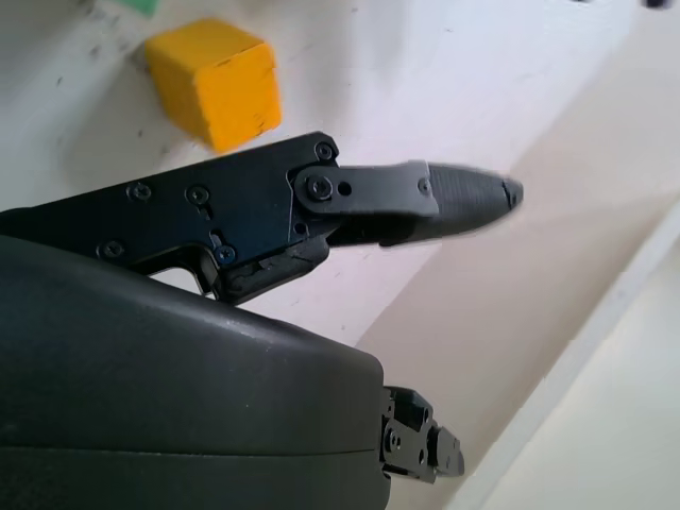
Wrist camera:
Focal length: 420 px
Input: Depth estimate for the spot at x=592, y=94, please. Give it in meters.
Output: 0.789 meters.
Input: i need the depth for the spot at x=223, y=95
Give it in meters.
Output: 0.208 meters from the camera.
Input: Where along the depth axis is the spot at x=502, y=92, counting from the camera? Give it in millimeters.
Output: The spot at x=502, y=92 sits about 521 millimeters away.
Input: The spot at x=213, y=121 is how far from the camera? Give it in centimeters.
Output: Its depth is about 21.3 centimeters.
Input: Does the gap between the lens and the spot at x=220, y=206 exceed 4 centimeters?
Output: yes
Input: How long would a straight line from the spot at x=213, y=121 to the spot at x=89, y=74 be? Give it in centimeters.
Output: They're about 6.6 centimeters apart.
